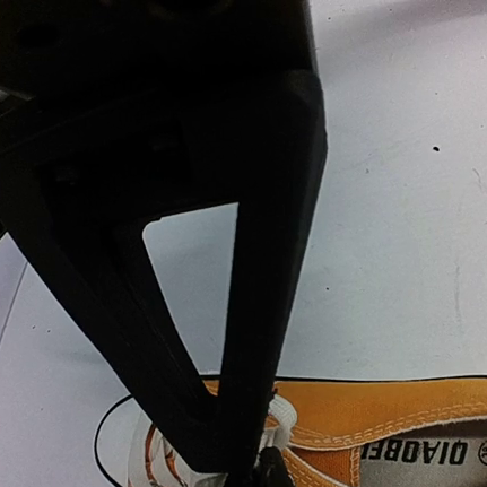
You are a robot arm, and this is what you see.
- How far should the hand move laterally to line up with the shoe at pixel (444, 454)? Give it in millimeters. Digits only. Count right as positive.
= +75
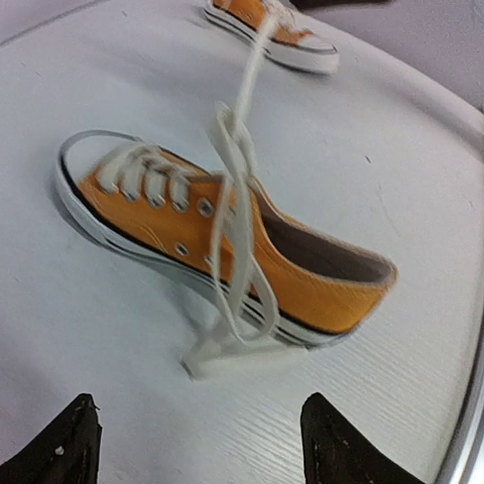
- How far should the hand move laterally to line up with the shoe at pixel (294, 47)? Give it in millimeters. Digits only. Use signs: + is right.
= +113
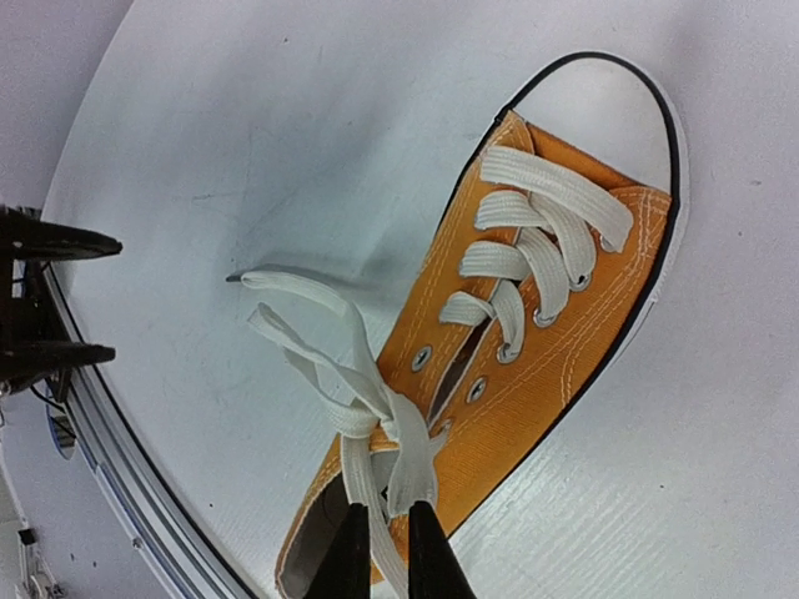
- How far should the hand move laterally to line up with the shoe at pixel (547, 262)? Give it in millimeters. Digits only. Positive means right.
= +46
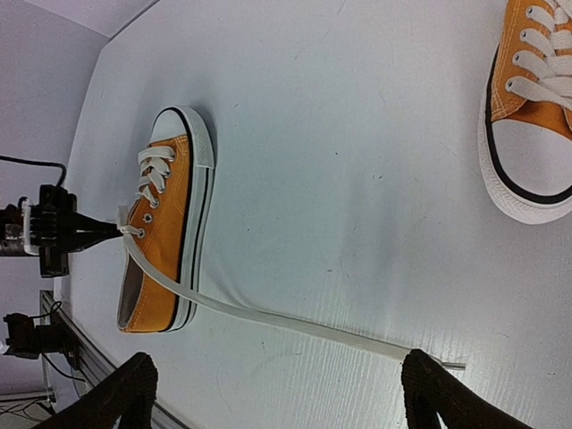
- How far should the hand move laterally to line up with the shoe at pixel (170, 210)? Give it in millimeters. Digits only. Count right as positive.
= -108
